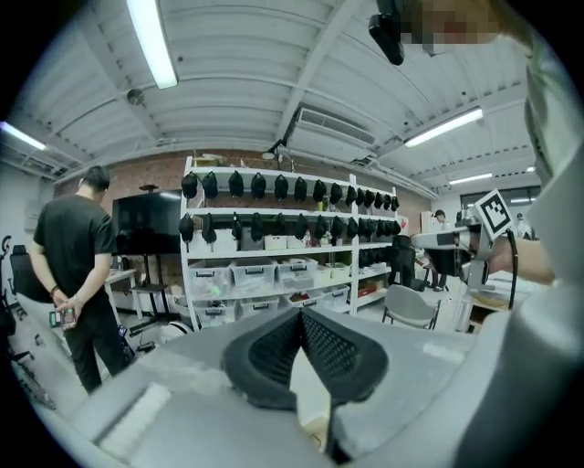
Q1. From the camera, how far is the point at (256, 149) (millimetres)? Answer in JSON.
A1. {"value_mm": 1877}

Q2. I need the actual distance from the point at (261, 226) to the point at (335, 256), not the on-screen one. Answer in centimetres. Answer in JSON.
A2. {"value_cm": 142.3}

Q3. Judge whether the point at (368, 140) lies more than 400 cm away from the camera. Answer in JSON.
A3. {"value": false}

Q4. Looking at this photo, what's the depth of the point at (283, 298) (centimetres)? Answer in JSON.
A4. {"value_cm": 152.4}

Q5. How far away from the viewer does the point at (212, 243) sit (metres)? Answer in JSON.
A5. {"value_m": 1.198}

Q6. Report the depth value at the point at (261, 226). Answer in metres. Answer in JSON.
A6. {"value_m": 1.278}

